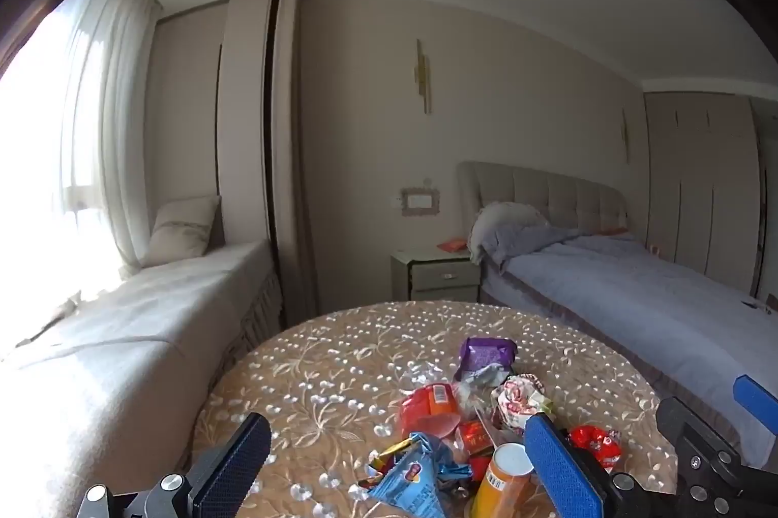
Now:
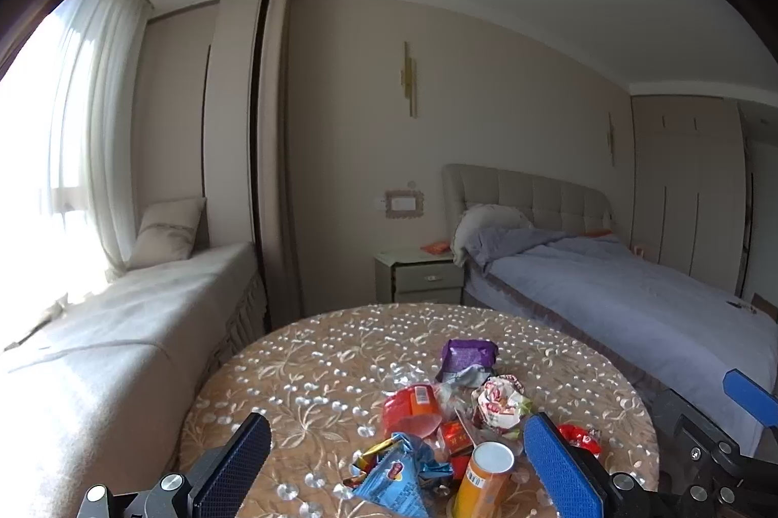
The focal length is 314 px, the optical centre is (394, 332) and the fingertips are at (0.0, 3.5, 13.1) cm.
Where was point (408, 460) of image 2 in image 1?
[426, 461]
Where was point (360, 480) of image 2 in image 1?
[376, 481]
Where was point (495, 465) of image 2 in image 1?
[516, 467]
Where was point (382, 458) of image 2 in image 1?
[400, 459]
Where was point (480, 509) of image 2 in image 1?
[500, 512]
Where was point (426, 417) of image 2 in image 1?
[444, 417]
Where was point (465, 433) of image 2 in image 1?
[484, 433]
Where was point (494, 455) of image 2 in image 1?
[514, 457]
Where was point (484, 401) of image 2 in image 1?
[504, 401]
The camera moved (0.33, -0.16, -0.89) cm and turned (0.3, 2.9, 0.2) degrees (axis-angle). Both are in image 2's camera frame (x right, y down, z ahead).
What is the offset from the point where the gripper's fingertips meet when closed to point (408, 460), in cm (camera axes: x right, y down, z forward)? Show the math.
Match in image 1: (426, 461)
Lens distortion: small
Corrected for the turn = (426, 461) rotated by (-0.3, -2.9, -0.2) degrees = (411, 462)
Parallax in x = 411 - 408 = 3 px, too small to triangulate
Depth: about 25.7 cm
Right of the camera: about 1.2 cm
Down from the camera: about 11.1 cm
From the fingertips = (right, down, depth) - fingertips = (1.2, 11.1, 25.7) - (0.0, 3.5, 13.1) = (1.2, 7.6, 12.6) cm
Between the fingers? no
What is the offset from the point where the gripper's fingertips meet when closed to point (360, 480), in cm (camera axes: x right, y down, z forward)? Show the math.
Match in image 1: (376, 481)
Lens distortion: small
Corrected for the turn = (376, 481) rotated by (-0.3, -2.9, -0.2) degrees = (360, 484)
Parallax in y = 484 - 480 = 4 px, too small to triangulate
Depth: about 27.5 cm
Right of the camera: about -3.2 cm
Down from the camera: about 14.1 cm
From the fingertips = (right, down, depth) - fingertips = (-3.2, 14.1, 27.5) - (0.0, 3.5, 13.1) = (-3.2, 10.6, 14.4) cm
Between the fingers? no
